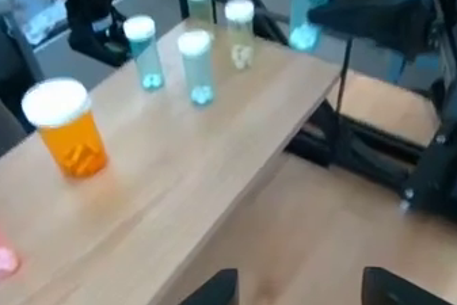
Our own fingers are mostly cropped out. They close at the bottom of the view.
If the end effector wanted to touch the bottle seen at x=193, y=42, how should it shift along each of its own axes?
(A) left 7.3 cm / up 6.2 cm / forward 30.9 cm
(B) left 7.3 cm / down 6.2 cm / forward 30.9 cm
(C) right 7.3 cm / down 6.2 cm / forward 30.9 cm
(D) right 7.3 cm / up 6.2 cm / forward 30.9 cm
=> (A) left 7.3 cm / up 6.2 cm / forward 30.9 cm
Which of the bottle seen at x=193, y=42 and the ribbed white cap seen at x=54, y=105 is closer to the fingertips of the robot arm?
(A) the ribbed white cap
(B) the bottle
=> (A) the ribbed white cap
